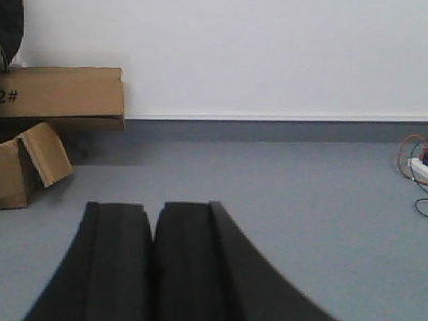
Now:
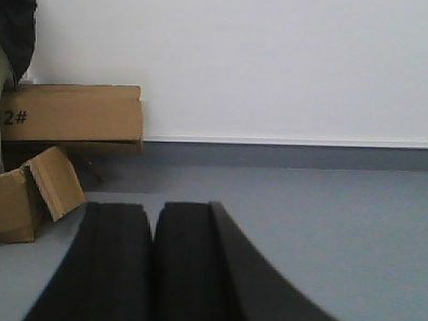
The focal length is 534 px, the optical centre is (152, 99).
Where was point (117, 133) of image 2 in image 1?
[101, 109]
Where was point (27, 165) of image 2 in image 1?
[20, 138]
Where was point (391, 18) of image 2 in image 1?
[348, 3]
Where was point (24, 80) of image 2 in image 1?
[14, 63]
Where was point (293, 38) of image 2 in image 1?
[261, 22]
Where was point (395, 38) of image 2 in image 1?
[352, 21]
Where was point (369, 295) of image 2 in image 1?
[325, 244]
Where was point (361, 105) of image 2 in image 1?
[323, 83]
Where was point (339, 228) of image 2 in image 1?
[302, 191]
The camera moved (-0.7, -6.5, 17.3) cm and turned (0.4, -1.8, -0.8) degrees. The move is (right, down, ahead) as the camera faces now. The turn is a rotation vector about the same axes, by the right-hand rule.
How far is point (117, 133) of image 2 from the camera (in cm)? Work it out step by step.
In image 1: (101, 109)
Lens distortion: small
With the camera's turn undone = (101, 109) rotated by (-0.4, 1.8, 0.8) degrees = (118, 112)
Shift in y = 112 - 133 = -21 px
Pixels from centre = 112 - 99 = 13 px
Depth = (focal length × move down - pixels from centre × move ahead) / shift = (534 × (-6.5) - 13 × 17.3) / (-21) = (-3471 - 224.9) / (-21) = -3695.9 / (-21) = 176.0 cm
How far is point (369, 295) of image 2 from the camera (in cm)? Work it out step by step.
In image 1: (325, 244)
Lens distortion: small
With the camera's turn undone = (325, 244) rotated by (-0.4, 1.8, 0.8) degrees = (342, 252)
Shift in y = 252 - 295 = -43 px
Pixels from centre = 252 - 99 = 153 px
Depth = (focal length × move down - pixels from centre × move ahead) / shift = (534 × (-6.5) - 153 × 17.3) / (-43) = (-3471 - 2646.9) / (-43) = -6117.9 / (-43) = 142.3 cm
